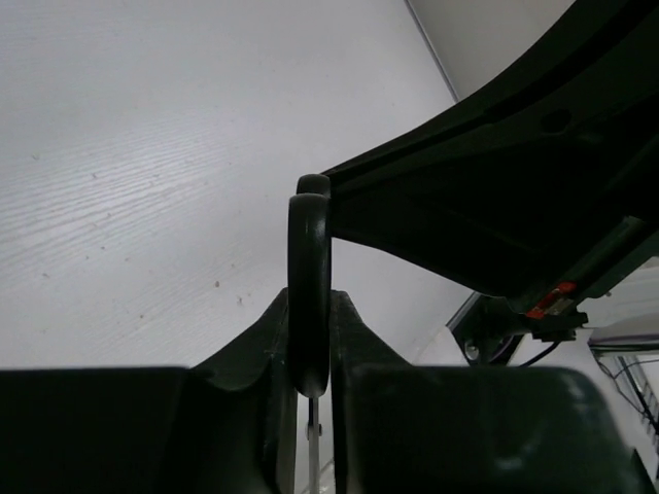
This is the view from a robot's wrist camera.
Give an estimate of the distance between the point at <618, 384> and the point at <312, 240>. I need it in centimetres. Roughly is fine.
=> approximately 97 cm
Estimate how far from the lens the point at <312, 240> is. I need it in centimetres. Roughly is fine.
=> approximately 10 cm
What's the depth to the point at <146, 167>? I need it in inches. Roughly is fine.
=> approximately 14 in
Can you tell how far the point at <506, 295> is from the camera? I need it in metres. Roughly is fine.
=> approximately 0.15 m
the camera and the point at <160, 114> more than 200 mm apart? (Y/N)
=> Y
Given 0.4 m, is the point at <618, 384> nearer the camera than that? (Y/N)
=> N
